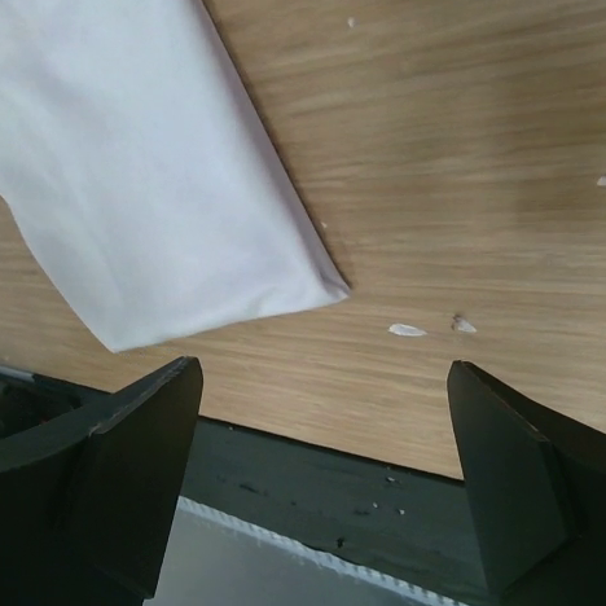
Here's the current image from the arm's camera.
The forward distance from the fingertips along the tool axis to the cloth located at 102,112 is 0.15 m.
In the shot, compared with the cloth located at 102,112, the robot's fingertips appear lower.
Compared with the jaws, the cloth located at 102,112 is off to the left.
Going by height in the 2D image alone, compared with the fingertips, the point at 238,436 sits lower.
